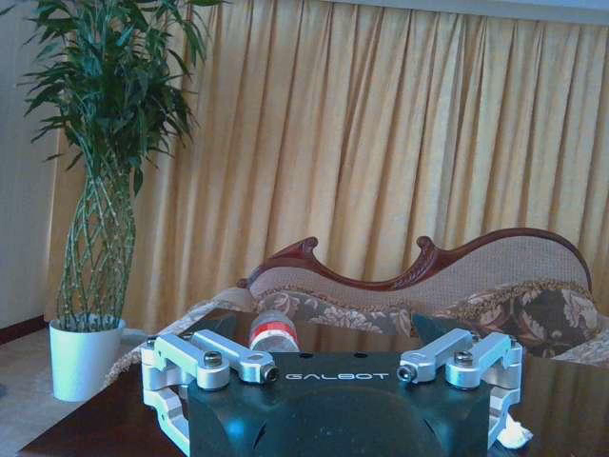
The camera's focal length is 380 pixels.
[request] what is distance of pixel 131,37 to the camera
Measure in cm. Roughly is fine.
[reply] About 166 centimeters
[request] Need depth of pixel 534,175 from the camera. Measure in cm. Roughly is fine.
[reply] About 231 centimeters
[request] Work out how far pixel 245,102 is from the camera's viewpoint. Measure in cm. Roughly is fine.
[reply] About 240 centimeters
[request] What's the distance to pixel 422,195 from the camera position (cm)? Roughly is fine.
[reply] About 232 centimeters
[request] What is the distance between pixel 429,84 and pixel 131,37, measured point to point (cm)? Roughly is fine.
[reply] About 168 centimeters
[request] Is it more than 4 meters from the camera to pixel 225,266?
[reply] No
